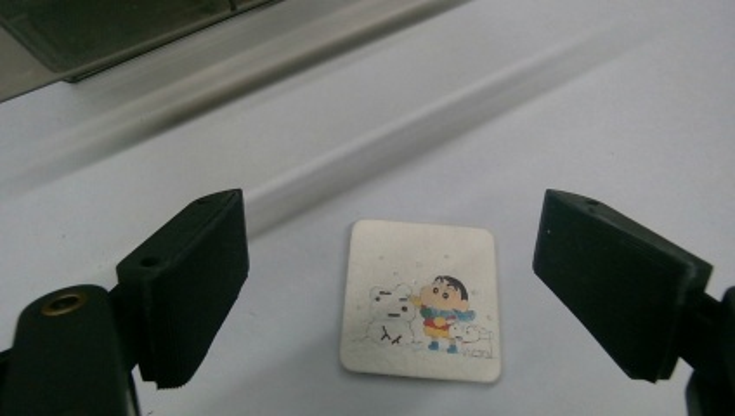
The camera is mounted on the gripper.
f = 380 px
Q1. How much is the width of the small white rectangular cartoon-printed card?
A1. 0.058 meters

